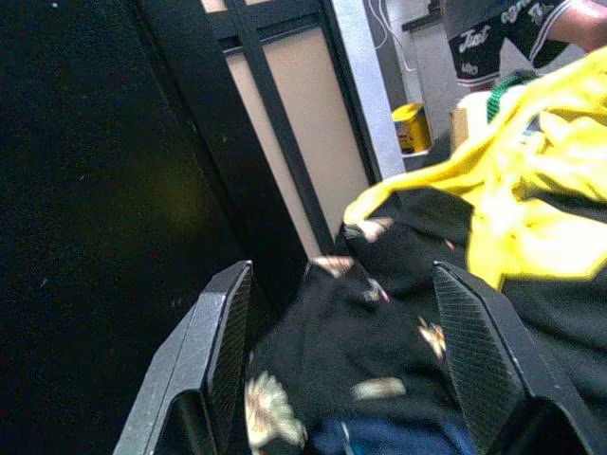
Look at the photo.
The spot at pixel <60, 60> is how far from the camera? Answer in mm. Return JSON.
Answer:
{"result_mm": 366}
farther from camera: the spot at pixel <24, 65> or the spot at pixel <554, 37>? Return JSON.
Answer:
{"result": "spot at pixel <554, 37>"}
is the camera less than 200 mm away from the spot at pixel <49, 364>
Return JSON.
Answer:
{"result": false}
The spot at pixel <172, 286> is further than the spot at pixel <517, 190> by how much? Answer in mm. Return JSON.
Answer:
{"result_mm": 146}
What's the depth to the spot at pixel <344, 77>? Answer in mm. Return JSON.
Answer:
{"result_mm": 1127}
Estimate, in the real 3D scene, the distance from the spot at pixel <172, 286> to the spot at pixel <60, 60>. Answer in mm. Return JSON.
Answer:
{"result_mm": 257}
